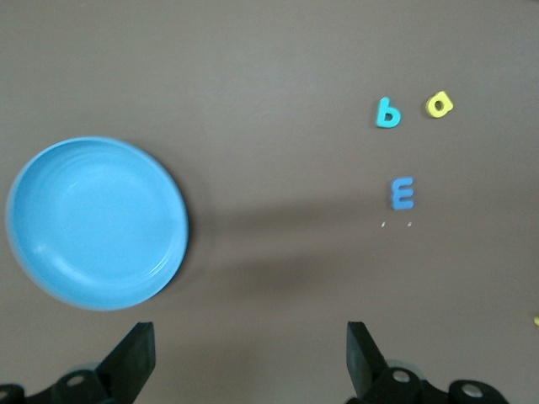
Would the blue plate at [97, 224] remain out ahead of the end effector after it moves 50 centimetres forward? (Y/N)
N
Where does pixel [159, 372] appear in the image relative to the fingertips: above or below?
Below
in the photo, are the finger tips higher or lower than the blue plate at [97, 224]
Lower
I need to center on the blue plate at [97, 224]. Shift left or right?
Left
